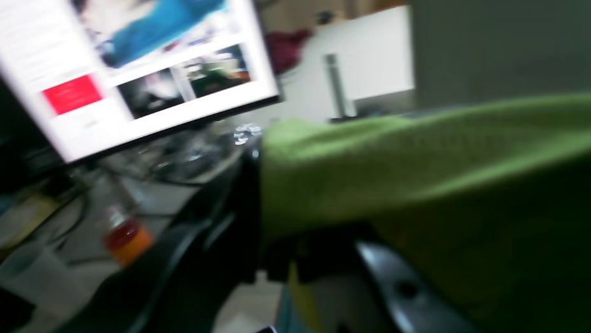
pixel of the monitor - x=106, y=49
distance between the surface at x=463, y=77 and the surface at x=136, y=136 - 58.1 cm
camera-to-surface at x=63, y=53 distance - 48.0 cm
